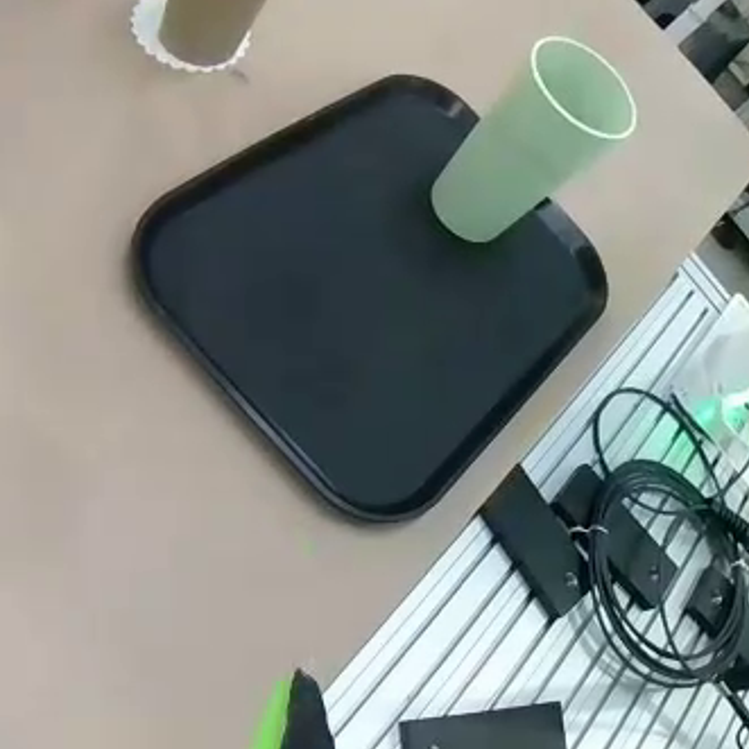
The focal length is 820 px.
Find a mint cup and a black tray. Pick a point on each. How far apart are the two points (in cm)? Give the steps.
Mint cup: pixel (501, 157), depth ~ 55.0 cm
Black tray: pixel (379, 342), depth ~ 55.4 cm
Gap across the image ~ 15.4 cm
Depth gap = 55.4 - 55.0 = 0.4 cm
Straight-line distance = sqrt(gap across the image**2 + depth gap**2) = sqrt(15.4**2 + 0.4**2) = 15.4 cm
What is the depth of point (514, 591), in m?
0.723
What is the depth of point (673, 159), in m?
0.836
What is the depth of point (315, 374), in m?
0.519
